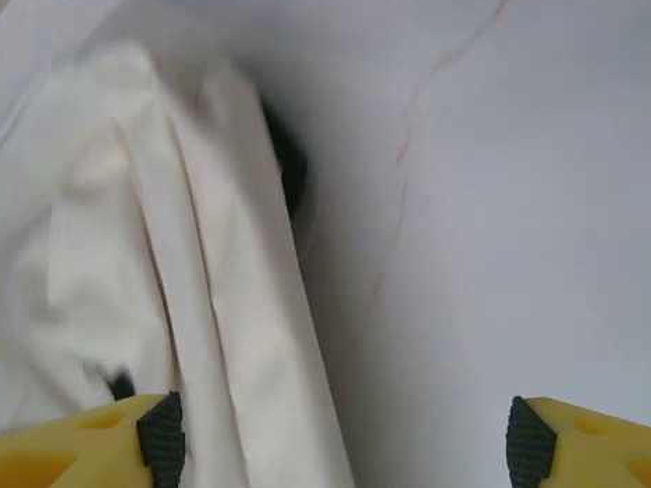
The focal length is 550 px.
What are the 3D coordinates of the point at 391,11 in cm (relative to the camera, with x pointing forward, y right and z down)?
(21.8, 2.7, -9.5)

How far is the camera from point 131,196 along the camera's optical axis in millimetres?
253

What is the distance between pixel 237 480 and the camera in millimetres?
223

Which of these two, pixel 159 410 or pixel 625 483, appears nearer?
pixel 625 483

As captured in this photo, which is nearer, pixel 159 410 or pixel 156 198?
pixel 159 410

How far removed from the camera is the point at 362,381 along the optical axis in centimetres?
24.3

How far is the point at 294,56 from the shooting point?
0.831 ft

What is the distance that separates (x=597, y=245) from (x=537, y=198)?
2.5cm

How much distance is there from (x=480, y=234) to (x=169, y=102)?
0.441 feet

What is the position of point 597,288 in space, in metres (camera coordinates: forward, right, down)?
(0.179, 0.091, 0.015)

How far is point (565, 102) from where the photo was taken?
7.08 inches

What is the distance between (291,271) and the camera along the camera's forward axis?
207 millimetres

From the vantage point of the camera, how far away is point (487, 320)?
0.205 metres

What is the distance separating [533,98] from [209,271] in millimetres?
140

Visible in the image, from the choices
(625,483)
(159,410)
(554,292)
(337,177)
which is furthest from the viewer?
(337,177)

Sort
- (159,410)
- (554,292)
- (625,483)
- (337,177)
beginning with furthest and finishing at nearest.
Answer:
(337,177), (554,292), (159,410), (625,483)

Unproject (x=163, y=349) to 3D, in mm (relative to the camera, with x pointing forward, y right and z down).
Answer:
(245, -72, 47)

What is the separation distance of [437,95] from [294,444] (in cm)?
14.2

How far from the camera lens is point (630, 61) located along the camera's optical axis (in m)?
0.166

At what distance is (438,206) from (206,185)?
9.2cm

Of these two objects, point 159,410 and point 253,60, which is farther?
point 253,60

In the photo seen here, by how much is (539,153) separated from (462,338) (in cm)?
7.6

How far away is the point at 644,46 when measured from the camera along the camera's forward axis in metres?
0.164
